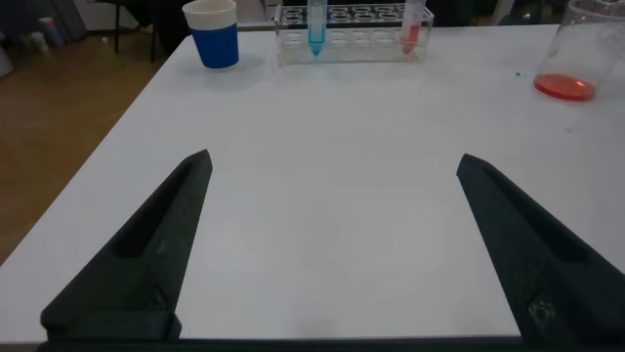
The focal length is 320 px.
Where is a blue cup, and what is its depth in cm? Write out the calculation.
Pixel: (209, 14)
Edge pixels: (193, 35), (237, 33)
Size in the image = √((237 − 193)² + (35 − 33)²) = 44 px
Real size ≈ 6.3 cm
Distance from the camera = focal length × real size ÷ size in the image = 320 × 6.3 ÷ 44 = 45.8 cm
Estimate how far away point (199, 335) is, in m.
0.212
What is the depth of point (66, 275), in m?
0.246
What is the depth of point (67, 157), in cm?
149.0
